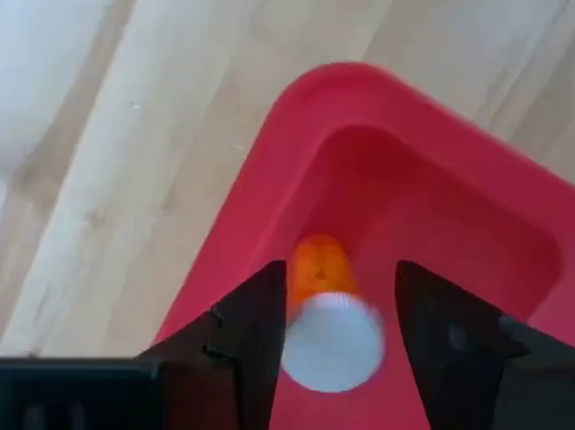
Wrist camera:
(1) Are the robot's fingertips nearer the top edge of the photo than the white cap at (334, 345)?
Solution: yes
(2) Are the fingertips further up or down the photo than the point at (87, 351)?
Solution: up
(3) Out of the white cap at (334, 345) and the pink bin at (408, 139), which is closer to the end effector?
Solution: white cap
